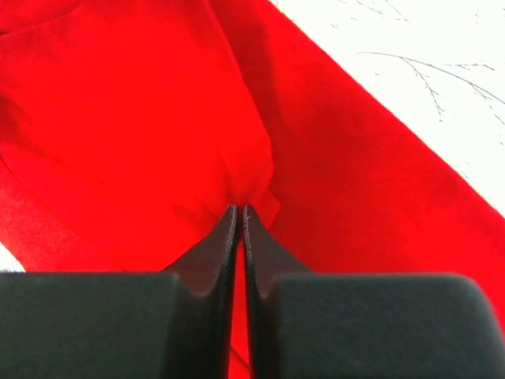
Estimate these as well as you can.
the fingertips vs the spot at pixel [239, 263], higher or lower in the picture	Higher.
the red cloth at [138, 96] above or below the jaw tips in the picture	Above.
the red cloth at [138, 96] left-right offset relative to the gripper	Left: 0.053 m.
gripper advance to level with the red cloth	0.063 m.
